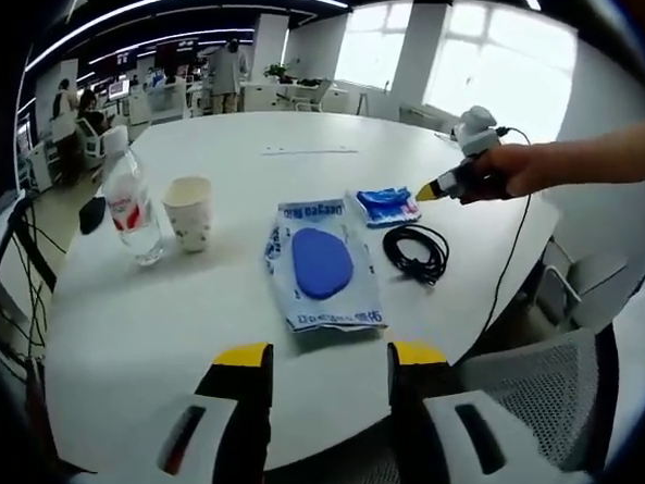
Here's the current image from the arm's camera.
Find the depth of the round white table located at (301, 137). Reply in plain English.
Estimated at 68.5 cm.

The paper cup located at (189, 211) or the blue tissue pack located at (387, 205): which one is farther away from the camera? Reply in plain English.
The blue tissue pack is farther.

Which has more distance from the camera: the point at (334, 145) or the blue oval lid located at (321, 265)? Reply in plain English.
Probably the point at (334, 145).

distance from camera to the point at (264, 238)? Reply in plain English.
It's about 31.3 cm away.

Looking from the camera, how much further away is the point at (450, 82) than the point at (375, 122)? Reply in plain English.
Looks like 89.2 cm.

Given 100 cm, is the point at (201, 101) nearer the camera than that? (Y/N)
N

